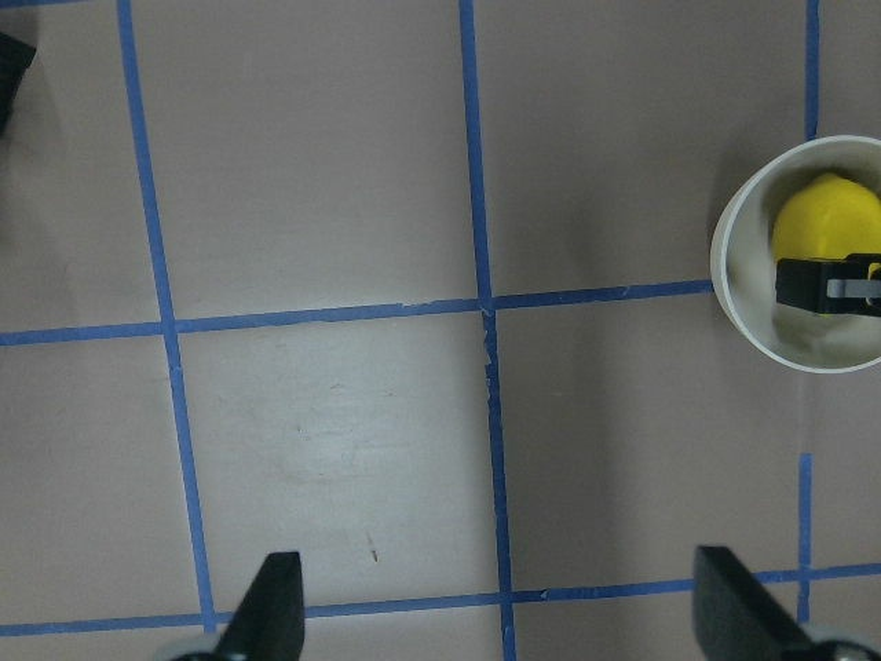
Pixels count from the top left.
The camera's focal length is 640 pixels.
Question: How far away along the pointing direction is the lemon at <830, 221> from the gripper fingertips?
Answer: 273 mm.

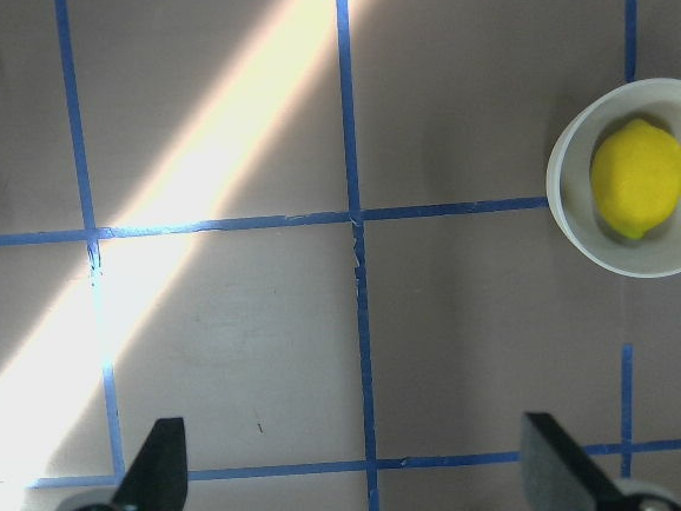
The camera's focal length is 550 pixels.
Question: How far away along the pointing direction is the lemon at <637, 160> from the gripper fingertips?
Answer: 279 mm.

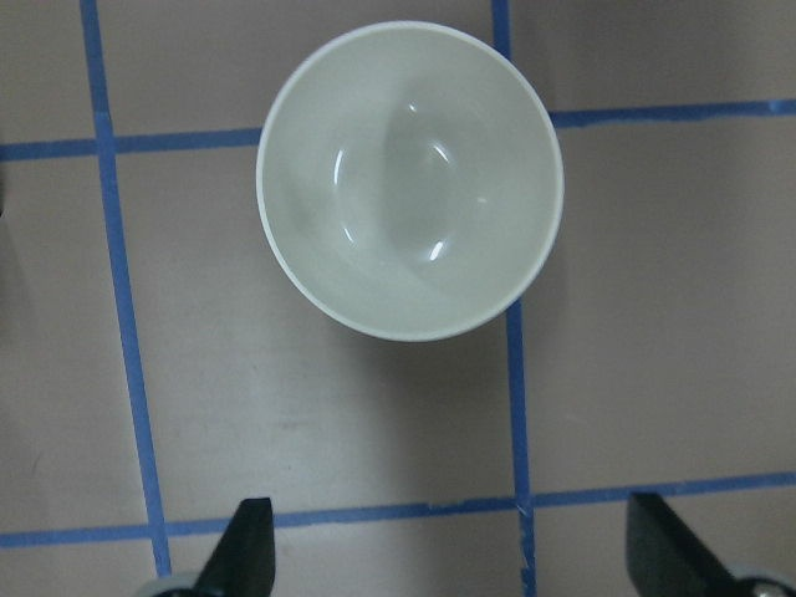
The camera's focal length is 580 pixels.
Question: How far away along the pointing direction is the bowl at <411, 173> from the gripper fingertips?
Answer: 206 mm.

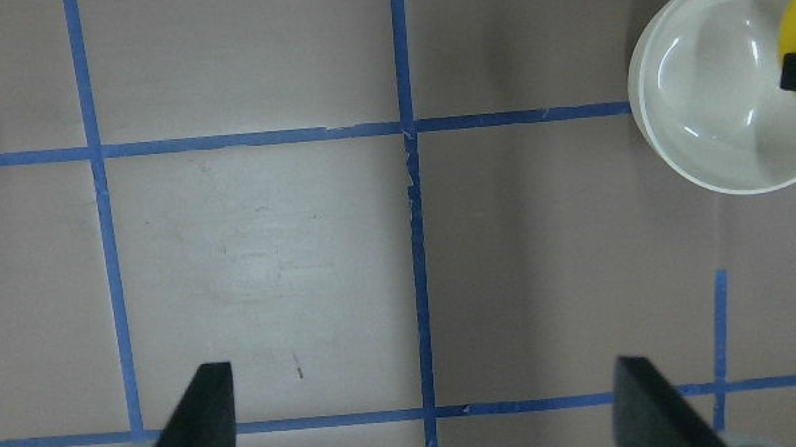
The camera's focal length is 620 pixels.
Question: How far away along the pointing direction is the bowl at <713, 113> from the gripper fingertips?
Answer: 321 mm.

